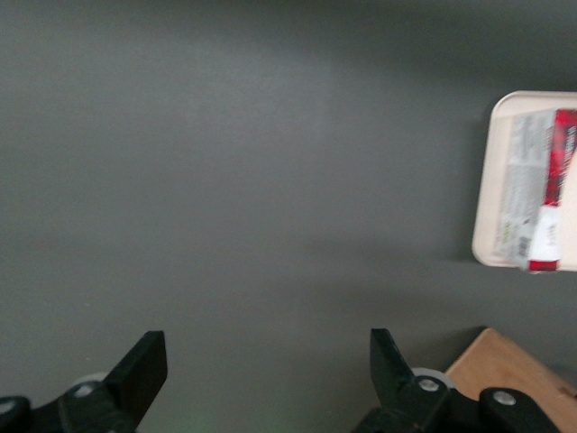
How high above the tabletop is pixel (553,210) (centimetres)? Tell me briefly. Its height is 10 cm.
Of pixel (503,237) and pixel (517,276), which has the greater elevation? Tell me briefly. Pixel (503,237) is higher.
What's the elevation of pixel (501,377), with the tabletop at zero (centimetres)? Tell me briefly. It's 10 cm up.
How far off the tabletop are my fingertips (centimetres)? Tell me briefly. The drop is 42 cm.
